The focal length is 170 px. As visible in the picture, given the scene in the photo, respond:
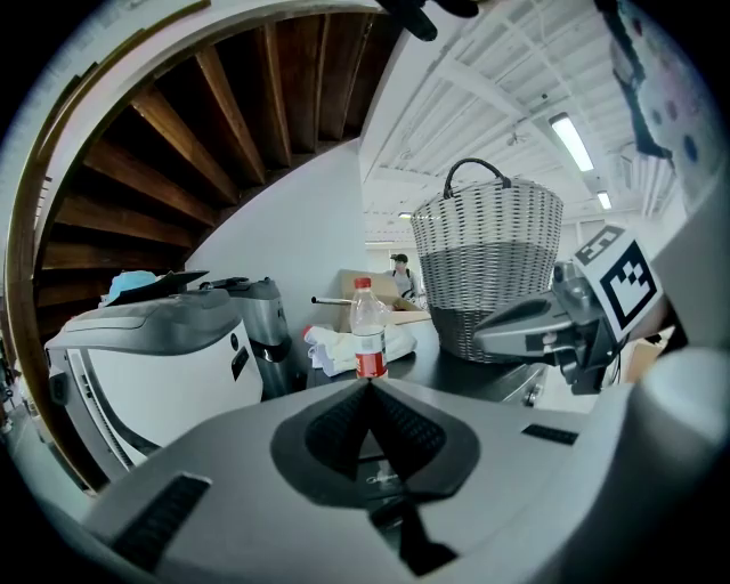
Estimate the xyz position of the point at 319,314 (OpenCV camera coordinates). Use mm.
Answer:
(-430, 195, 1541)

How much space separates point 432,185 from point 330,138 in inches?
71.61

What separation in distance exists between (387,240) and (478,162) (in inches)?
165.28

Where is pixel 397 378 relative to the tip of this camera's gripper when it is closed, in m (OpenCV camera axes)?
(0.061, 0.138, 0.250)

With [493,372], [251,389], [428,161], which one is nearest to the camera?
[493,372]

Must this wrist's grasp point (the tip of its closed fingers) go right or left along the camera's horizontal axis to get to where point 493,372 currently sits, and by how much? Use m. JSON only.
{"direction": "right", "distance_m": 0.277}

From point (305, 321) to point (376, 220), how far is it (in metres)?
3.325

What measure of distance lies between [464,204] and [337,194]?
1438 mm

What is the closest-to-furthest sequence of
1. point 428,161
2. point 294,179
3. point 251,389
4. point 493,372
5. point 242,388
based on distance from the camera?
point 493,372
point 242,388
point 251,389
point 294,179
point 428,161

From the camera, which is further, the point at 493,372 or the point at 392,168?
the point at 392,168

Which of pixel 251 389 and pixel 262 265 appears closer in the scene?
pixel 251 389

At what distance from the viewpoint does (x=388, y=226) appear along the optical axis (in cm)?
419.5

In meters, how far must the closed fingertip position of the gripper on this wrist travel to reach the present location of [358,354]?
0.213

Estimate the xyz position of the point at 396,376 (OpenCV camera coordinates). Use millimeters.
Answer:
(67, 191, 365)

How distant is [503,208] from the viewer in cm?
27.1

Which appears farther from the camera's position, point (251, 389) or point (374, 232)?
point (374, 232)

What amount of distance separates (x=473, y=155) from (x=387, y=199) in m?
1.650

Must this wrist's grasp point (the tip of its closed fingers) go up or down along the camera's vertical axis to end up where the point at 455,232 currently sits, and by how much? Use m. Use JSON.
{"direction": "up", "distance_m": 0.190}

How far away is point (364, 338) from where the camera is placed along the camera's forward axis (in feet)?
0.994

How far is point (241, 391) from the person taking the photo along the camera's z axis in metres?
0.387

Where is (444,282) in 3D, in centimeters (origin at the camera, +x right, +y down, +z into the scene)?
(19.5, -2.7, 41.2)

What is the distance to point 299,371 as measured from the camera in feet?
4.315

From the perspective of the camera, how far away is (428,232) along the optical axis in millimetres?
413

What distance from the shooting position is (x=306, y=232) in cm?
141.3

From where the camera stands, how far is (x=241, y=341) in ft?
1.589

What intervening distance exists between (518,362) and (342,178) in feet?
5.887

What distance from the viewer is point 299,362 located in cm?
150.8
